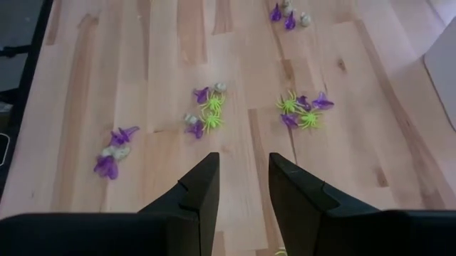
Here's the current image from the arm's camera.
left or right: the yellow-green spider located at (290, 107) position relative to gripper in the image? right
Camera directions only: what left/right, up/down and forward/back move takes the small purple trinket located at (276, 14) to the yellow-green spider located at (290, 107)? 0.4 cm to the right, 14.1 cm down, 6.0 cm back
